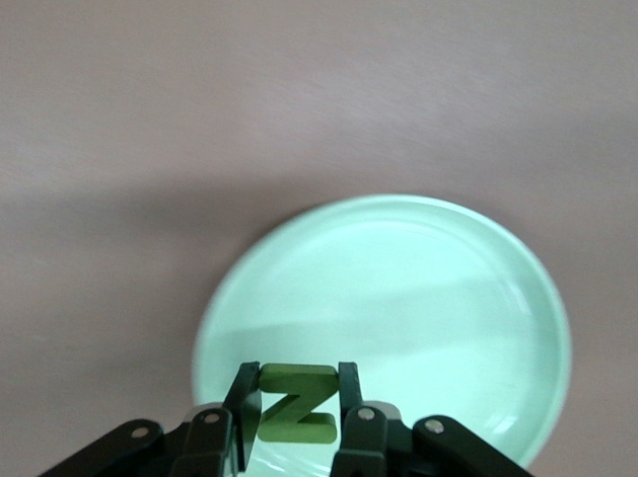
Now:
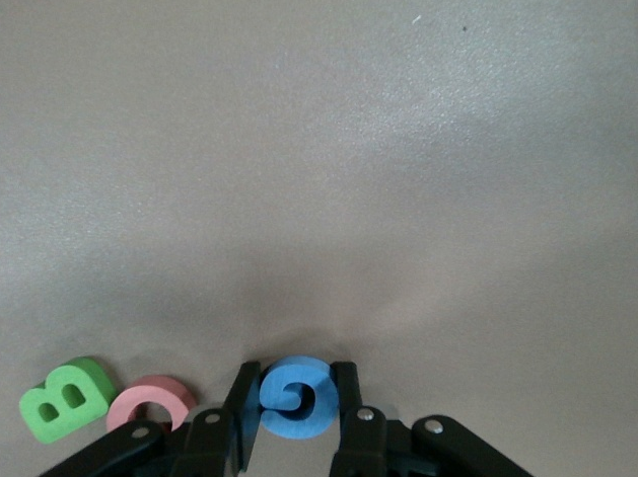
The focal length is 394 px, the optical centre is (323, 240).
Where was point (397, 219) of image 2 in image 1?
[13, 448]
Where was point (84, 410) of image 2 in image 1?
out of view
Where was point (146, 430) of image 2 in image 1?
on the gripper
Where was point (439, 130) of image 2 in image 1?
[46, 401]
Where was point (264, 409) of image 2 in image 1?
moved
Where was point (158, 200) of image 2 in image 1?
out of view
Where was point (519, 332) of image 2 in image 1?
out of view
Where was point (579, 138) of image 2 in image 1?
hidden
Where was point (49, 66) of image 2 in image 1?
out of view
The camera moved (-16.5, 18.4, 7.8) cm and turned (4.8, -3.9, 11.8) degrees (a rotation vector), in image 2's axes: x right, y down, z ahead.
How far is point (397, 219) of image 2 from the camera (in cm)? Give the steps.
Same point in image 1: (13, 448)
Lens distortion: small
Corrected for the turn = (13, 448) rotated by (-4.8, 3.9, -11.8) degrees = (90, 539)
Disparity in y = 539 - 219 = 320 px
Pixels from centre = 539 - 240 = 299 px
Depth = (focal length × move down - pixels from centre × move ahead) / disparity = (394 × 18.4 - 299 × 7.8) / 320 = (7249.6 - 2332.2) / 320 = 4917.4 / 320 = 15.4 cm
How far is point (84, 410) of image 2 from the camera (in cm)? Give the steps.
Same point in image 1: out of view, so can't triangulate
Depth by eye ≈ 14.9 cm
